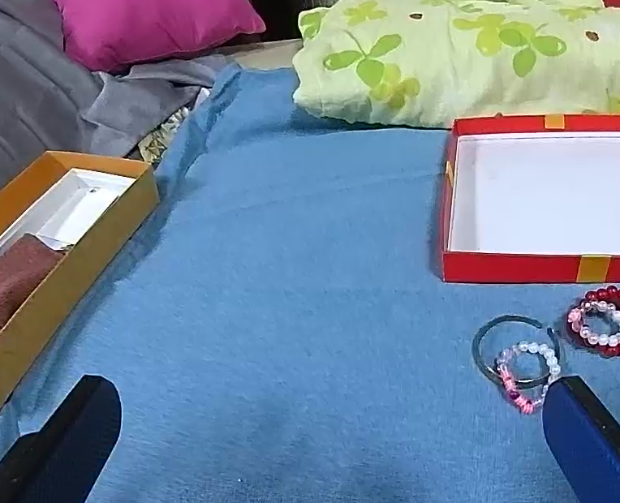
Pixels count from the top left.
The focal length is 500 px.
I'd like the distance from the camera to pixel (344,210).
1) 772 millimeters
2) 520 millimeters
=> 2)
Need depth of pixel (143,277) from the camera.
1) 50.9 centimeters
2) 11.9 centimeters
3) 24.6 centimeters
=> 1)
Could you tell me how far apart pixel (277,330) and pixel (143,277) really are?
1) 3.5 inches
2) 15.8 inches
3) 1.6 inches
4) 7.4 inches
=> 4)
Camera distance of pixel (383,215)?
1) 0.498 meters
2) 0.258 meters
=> 1)
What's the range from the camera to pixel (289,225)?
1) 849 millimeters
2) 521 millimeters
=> 2)
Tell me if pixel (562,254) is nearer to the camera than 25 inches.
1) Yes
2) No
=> 1)
